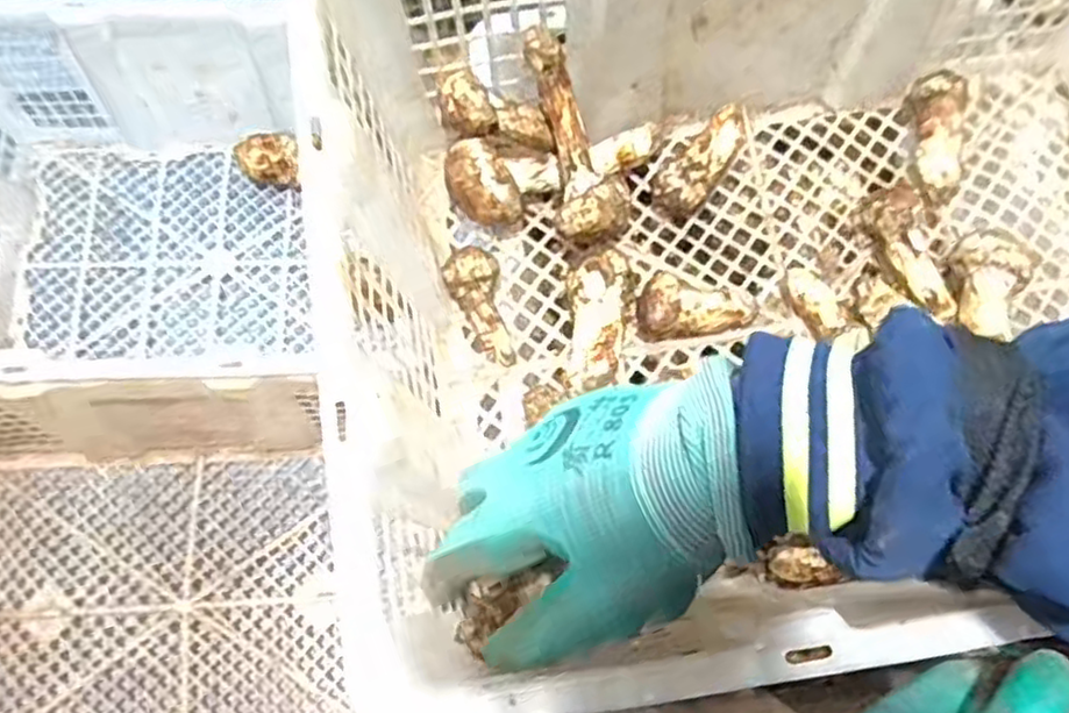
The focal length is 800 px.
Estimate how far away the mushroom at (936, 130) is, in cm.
49.2
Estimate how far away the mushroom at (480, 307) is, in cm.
46.2
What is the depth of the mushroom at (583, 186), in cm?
45.0
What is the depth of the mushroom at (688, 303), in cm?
46.3
